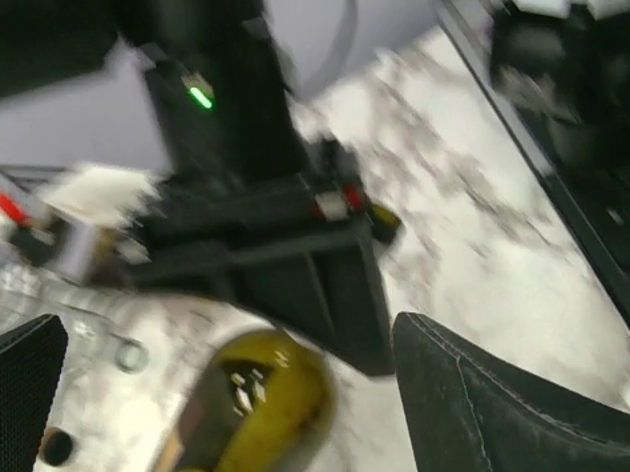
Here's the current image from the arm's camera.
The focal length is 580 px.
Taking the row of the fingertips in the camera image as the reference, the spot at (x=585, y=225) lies above it.
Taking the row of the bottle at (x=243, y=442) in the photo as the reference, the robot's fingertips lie above it.
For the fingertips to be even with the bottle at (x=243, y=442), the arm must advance 1 in.
